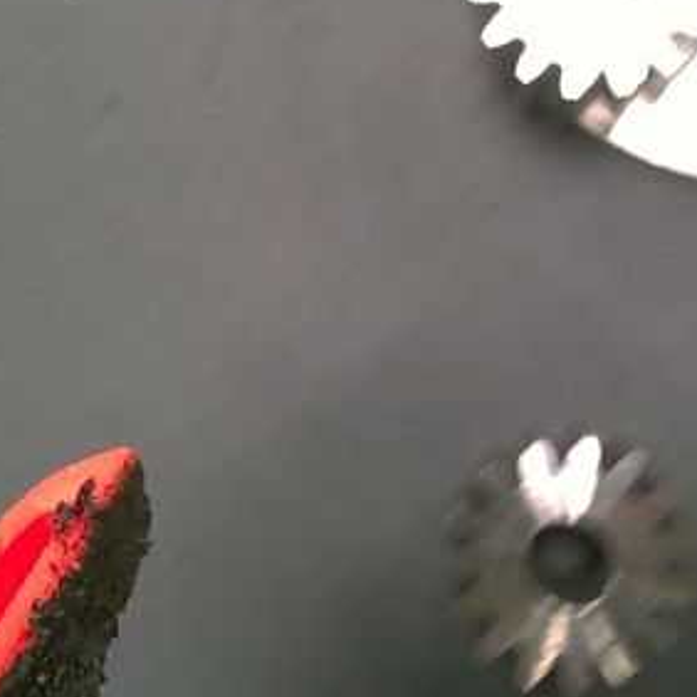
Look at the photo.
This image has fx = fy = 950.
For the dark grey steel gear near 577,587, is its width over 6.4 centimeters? no
